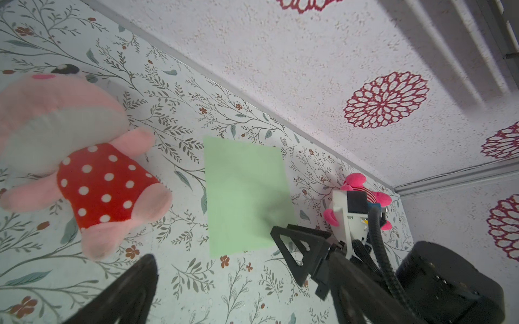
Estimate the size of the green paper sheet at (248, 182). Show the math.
Physical span ≈ 19.5 cm
Opposite edges: (246, 143), (253, 249)
Span in pixels = sqrt((253 - 246)^2 + (249 - 143)^2) = 106 px
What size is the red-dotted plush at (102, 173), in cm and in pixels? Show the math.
Physical span ≈ 7.8 cm
Opposite edges: (89, 147), (126, 219)
Span in pixels = sqrt((126 - 89)^2 + (219 - 147)^2) = 81 px
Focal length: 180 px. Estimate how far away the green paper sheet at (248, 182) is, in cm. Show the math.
Distance = focal length * physical span / span in pixels = 180 * 19.5 / 106 = 33.1 cm
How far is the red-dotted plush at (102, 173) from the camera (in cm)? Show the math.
Distance = focal length * physical span / span in pixels = 180 * 7.8 / 81 = 17.3 cm
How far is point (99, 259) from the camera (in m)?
0.173
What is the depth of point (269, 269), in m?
0.313
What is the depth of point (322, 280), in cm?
23.9
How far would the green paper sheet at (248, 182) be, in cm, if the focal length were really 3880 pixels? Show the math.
Distance = focal length * physical span / span in pixels = 3880 * 19.5 / 106 = 713.8 cm
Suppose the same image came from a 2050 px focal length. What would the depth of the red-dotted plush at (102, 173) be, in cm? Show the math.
Distance = focal length * physical span / span in pixels = 2050 * 7.8 / 81 = 197.4 cm
